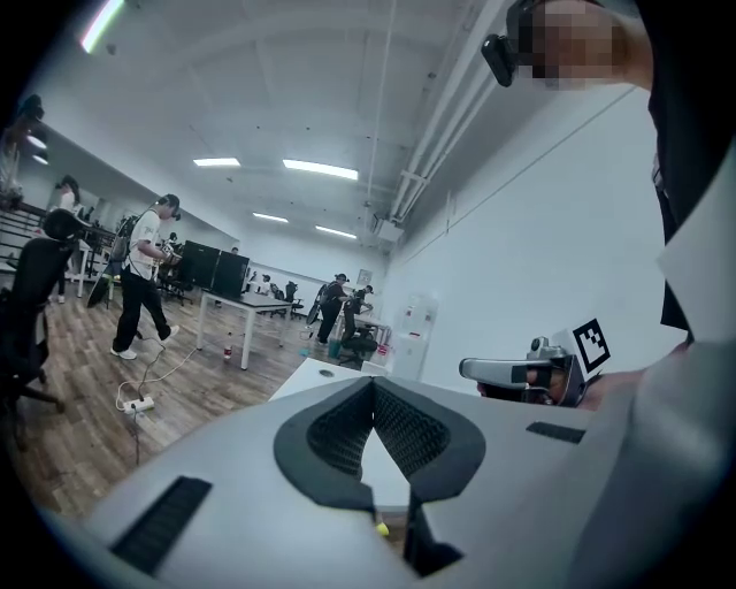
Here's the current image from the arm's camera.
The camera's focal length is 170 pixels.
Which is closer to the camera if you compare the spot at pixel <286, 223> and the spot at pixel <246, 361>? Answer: the spot at pixel <246, 361>
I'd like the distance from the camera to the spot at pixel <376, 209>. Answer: 4.00m
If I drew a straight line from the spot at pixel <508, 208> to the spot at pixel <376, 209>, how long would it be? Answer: 3.48m
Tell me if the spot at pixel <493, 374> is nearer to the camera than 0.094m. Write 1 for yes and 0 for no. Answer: 0
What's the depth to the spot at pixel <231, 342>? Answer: 2.20m
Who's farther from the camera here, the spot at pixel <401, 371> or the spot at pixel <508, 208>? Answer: the spot at pixel <401, 371>
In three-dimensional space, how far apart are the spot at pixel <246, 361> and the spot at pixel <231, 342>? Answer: 0.89m
